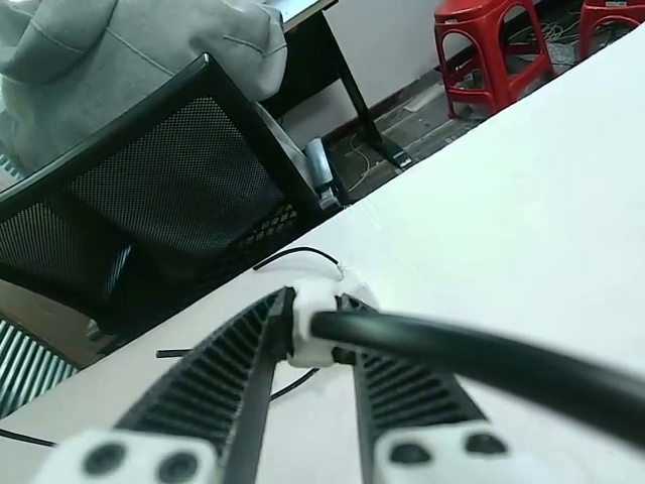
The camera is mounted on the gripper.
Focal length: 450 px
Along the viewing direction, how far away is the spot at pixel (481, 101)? 72.5 inches
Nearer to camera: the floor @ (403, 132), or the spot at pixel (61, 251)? The spot at pixel (61, 251)
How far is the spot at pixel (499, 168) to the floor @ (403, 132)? 69.7 inches
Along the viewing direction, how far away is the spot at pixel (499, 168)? 17.6 inches
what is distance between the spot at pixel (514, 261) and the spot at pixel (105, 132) 21.9 inches
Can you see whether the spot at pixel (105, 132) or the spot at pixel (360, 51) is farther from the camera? The spot at pixel (360, 51)
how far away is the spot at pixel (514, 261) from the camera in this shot 13.9 inches
